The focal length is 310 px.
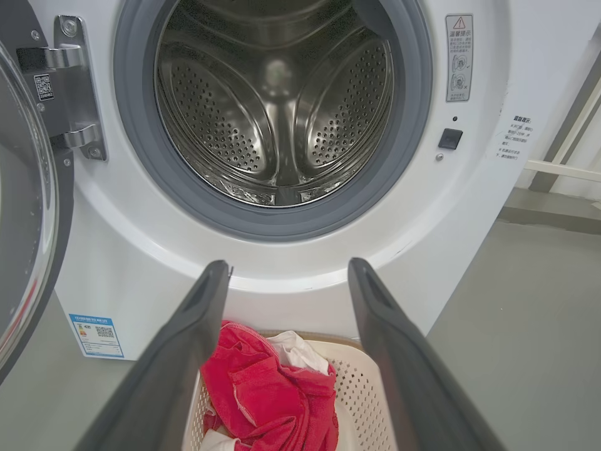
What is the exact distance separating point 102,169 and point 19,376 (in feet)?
1.503

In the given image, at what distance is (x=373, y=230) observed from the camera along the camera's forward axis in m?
0.426

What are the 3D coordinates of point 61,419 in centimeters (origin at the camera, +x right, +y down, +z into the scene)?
(-39.6, 32.3, 45.9)

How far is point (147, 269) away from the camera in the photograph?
1.409 ft

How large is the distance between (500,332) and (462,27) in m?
0.777

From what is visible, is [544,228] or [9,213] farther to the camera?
[544,228]

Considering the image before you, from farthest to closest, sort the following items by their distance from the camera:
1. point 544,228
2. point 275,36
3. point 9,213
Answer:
point 544,228
point 275,36
point 9,213

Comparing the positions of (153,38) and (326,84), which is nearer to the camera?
(153,38)

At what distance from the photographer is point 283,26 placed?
0.568 m

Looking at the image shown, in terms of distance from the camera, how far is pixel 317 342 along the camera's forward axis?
0.499 meters

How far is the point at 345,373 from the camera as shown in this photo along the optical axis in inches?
19.96

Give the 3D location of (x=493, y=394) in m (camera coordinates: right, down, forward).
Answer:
(0.410, 0.359, 0.627)

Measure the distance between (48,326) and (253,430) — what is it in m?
0.509

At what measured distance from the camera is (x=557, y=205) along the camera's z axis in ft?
4.622

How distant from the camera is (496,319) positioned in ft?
2.761

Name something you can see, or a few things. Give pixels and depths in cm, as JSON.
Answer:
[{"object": "white washing machine", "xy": [124, 250], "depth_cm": 41.4}, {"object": "cream basket", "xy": [353, 383], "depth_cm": 50.5}]

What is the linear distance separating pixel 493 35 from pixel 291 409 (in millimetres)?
532

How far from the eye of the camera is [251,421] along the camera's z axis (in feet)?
1.431
